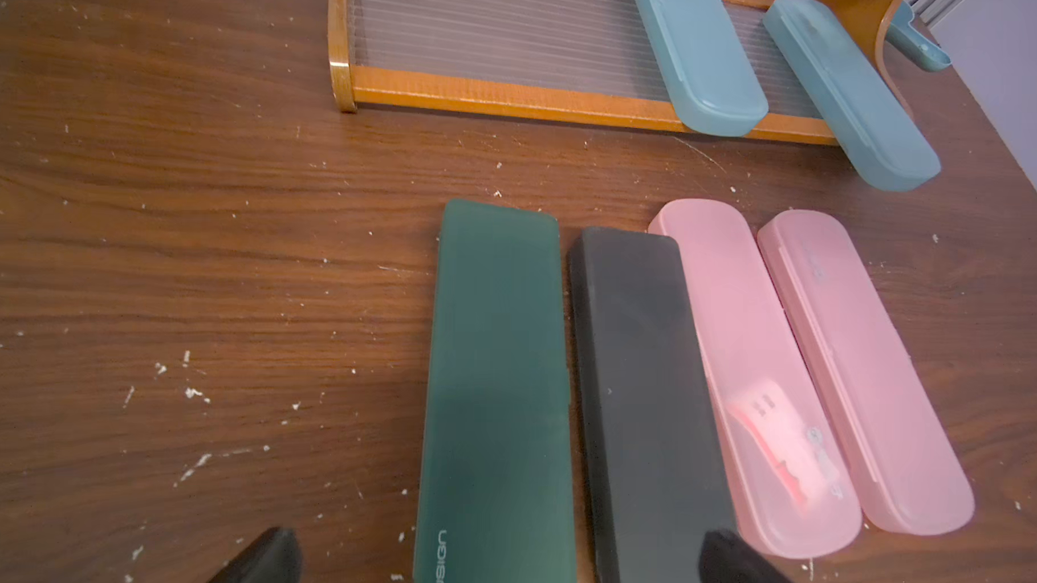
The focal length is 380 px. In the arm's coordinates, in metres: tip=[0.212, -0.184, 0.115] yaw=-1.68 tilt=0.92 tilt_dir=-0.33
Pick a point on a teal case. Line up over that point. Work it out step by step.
Teal case: at (493, 566)
Spot straight below the gripper: (463, 521)
Gap right in the picture ~ 0.014 m
Gap up in the picture ~ -0.016 m
Picture right, in the arm's axes = (cos(yaw), sin(yaw)) = (cos(-1.68), sin(-1.68)) = (-0.109, -0.994)
Picture up, in the arm's axes = (-sin(yaw), cos(yaw)) = (0.994, -0.109)
Move = gap right * picture right + gap up * picture up = 0.014 * (-0.109, -0.994) + (-0.016) * (0.994, -0.109) = (-0.017, -0.012) m
New position = tip + move = (0.212, -0.184) + (-0.017, -0.012) = (0.195, -0.196) m
Length of the move = sqrt((-0.017)**2 + (-0.012)**2) = 0.021 m
Lined up already (within 0.02 m)? 0.021 >= 0.02, so no
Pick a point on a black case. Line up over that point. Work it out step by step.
Black case: at (661, 497)
Spot straight below the gripper: (463, 521)
Gap right in the picture ~ 0.097 m
Gap up in the picture ~ 0.009 m
Picture right, in the arm's axes = (cos(yaw), sin(yaw)) = (cos(-1.68), sin(-1.68)) = (-0.109, -0.994)
Picture up, in the arm's axes = (-sin(yaw), cos(yaw)) = (0.994, -0.109)
Move = gap right * picture right + gap up * picture up = 0.097 * (-0.109, -0.994) + 0.009 * (0.994, -0.109) = (-0.002, -0.097) m
New position = tip + move = (0.212, -0.184) + (-0.002, -0.097) = (0.210, -0.281) m
Length of the move = sqrt((-0.002)**2 + (-0.097)**2) = 0.097 m
Lined up already (within 0.02 m)? 0.097 >= 0.02, so no
